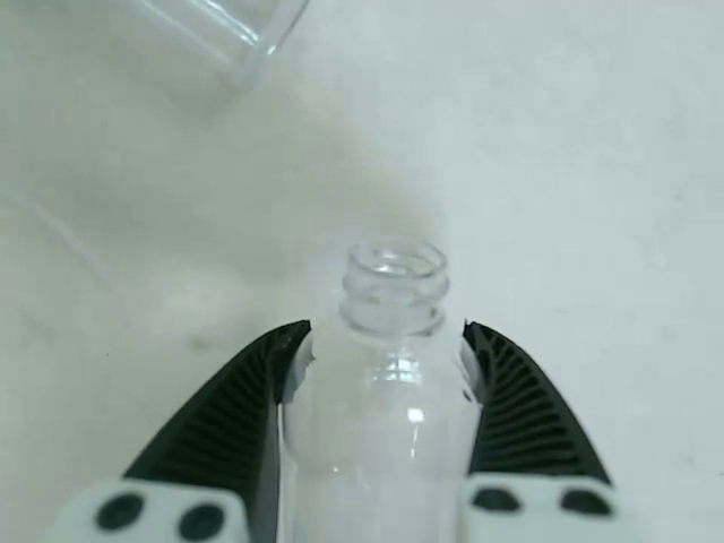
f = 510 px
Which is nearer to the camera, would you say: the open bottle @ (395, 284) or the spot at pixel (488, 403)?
spot at pixel (488, 403)
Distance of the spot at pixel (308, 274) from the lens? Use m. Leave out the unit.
0.135
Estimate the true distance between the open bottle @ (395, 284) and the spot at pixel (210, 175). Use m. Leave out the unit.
0.053
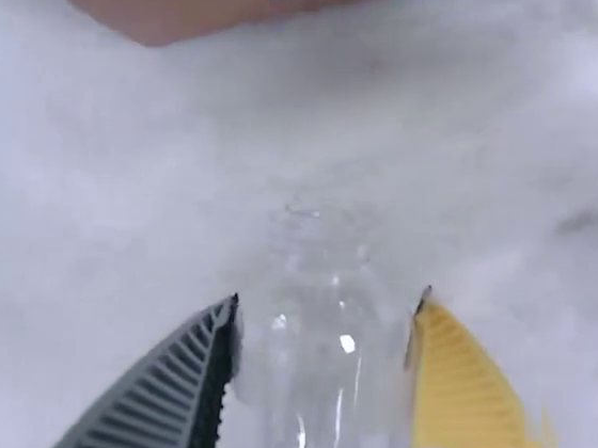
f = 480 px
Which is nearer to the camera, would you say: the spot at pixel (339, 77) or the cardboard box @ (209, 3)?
cardboard box @ (209, 3)
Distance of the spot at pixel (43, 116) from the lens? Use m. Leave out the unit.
0.138
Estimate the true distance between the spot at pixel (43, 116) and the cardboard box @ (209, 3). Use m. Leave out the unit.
0.064
